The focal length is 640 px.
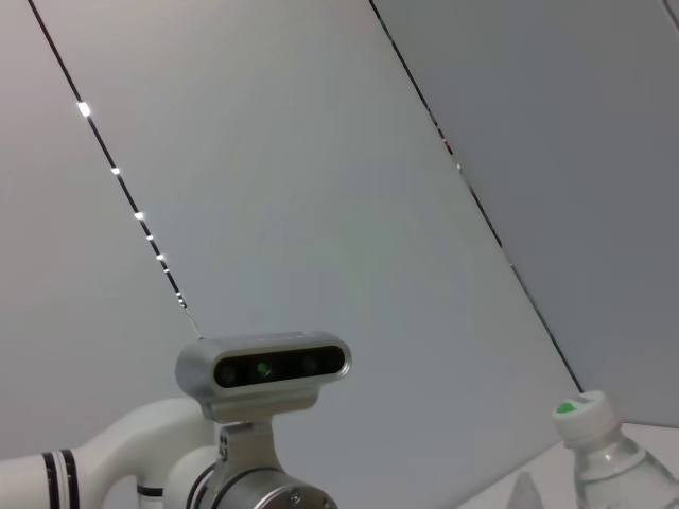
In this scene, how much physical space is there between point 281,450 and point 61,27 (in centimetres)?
56.6

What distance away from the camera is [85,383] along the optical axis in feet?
2.383

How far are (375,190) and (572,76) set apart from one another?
0.297 m

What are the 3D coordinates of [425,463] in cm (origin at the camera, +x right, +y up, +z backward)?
(9.8, -25.8, -80.2)

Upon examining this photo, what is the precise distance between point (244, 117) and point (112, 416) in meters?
0.386

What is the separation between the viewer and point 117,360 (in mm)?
737

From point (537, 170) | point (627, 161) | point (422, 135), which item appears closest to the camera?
point (627, 161)

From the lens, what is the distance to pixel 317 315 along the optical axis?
0.795 meters

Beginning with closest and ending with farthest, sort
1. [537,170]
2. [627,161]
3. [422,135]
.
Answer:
[627,161], [537,170], [422,135]

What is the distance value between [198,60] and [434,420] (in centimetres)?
53.5

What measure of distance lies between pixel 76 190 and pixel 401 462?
0.506 metres

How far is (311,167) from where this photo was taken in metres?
0.816

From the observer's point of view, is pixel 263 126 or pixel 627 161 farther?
pixel 263 126

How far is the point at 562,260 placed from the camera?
0.750m

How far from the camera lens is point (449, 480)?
2.645ft

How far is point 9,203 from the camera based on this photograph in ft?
2.390

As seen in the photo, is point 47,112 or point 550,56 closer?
point 550,56

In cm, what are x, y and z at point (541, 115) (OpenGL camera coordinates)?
(20.0, 14.5, -66.5)

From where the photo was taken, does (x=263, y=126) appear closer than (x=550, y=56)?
No

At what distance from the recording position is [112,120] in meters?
0.767

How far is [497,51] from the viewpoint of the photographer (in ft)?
2.244

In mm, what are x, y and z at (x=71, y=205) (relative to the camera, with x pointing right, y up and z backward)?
(-316, 59, -744)

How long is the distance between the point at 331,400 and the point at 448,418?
5.96 inches
